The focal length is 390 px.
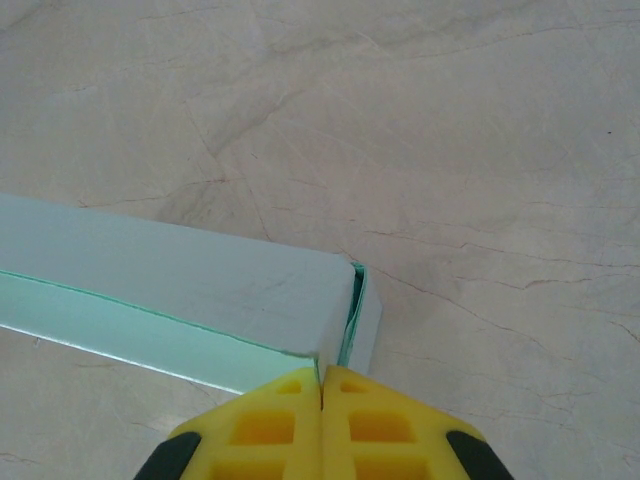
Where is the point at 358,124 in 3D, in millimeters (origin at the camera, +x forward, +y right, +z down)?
(215, 24, -64)

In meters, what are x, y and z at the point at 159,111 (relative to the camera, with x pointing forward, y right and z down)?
(0.245, -0.098, -0.081)

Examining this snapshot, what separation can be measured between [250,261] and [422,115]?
0.475ft

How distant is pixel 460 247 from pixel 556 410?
8.6cm

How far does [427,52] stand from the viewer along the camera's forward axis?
0.210m

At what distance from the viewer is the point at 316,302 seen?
94 mm

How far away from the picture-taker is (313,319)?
9.1cm

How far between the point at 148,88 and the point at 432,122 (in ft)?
0.579

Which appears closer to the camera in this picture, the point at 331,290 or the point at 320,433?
the point at 320,433

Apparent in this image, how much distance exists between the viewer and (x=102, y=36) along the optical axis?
261mm

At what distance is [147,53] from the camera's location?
251mm

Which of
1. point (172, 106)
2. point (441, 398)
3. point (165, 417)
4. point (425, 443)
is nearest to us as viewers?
point (425, 443)

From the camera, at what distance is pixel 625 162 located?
184 mm

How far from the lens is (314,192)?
216mm

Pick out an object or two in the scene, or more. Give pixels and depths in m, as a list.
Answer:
- box [200, 275]: 0.104 m

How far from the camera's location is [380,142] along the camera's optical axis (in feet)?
0.692

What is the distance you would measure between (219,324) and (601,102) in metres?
0.207

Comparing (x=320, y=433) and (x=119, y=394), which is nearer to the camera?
(x=320, y=433)
